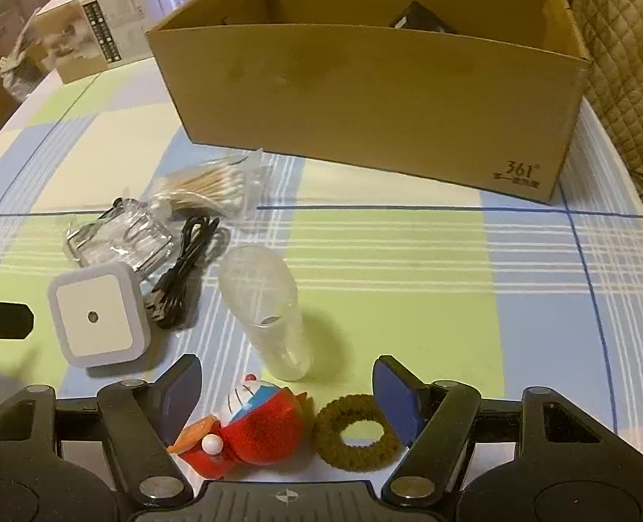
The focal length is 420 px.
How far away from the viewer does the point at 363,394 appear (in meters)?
0.24

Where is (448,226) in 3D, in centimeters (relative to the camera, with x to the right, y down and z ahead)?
(9.5, -2.5, 30.9)

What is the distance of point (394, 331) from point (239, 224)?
0.487ft

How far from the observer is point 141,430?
71 mm

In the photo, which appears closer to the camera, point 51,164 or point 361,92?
point 361,92

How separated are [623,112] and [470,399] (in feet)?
2.56

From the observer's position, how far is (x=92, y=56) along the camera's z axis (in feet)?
1.74

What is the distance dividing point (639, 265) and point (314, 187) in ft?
0.90

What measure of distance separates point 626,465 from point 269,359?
7.71 inches

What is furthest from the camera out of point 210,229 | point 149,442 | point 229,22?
point 229,22

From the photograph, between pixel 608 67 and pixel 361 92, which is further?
pixel 608 67

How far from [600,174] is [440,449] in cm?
36.5

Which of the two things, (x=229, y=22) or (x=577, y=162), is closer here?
(x=577, y=162)

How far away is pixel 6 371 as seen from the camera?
268 millimetres

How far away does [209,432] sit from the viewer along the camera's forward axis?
194 mm

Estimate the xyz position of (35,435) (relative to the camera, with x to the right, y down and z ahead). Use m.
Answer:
(-0.051, 0.032, 0.060)

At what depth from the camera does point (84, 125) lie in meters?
0.47

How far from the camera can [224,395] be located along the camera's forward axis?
249 millimetres

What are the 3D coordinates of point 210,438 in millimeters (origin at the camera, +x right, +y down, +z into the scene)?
(-52, 86, 189)

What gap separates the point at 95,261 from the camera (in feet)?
0.97

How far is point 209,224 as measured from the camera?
0.32 meters

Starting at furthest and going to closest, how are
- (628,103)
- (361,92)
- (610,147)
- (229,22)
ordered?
1. (628,103)
2. (229,22)
3. (610,147)
4. (361,92)

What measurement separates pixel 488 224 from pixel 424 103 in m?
0.10
